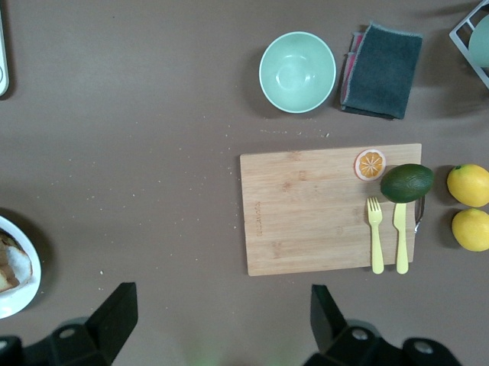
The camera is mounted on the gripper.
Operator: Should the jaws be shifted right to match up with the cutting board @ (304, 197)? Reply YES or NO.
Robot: YES
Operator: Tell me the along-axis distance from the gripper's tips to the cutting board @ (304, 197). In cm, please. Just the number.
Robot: 37.5
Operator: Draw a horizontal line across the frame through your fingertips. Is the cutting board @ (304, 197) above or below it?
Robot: above
